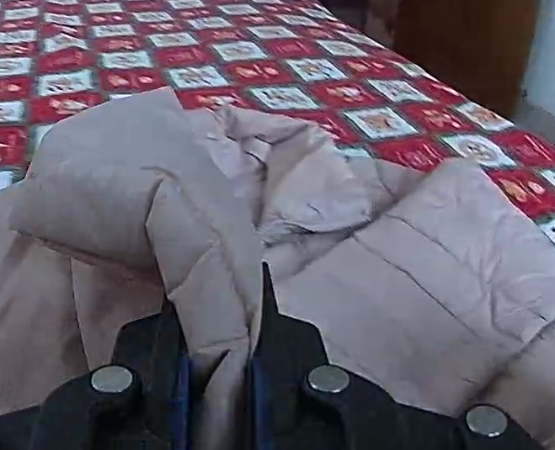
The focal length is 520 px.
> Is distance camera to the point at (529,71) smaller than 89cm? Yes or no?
No.
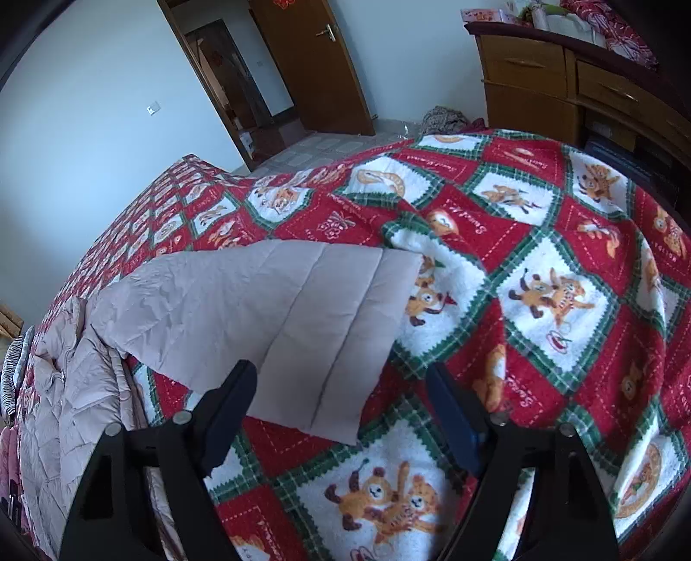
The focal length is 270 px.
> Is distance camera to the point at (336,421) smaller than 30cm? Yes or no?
Yes.
